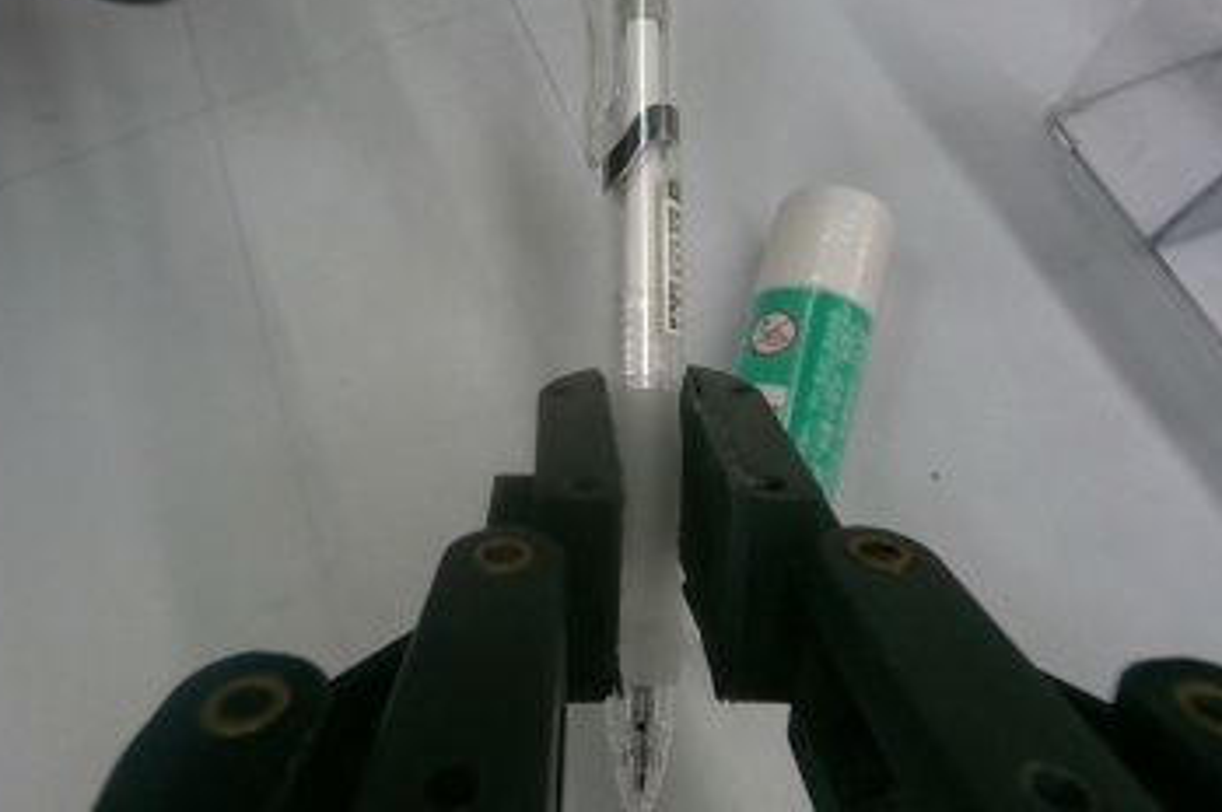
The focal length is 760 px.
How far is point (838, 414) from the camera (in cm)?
14.5
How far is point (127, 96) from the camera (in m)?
0.22
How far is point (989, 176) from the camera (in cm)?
18.3
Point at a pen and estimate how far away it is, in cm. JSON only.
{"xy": [632, 110], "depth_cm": 9.5}
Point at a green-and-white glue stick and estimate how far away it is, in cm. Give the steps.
Pixel: (803, 355)
Opposite edges: (750, 321), (866, 348)
Size in the image = √((866 - 750)² + (348 - 321)²) = 119 px
Physical size ≈ 2.3 cm
Distance = focal length · physical size / size in the image = 760 · 2.3 / 119 = 14.7 cm
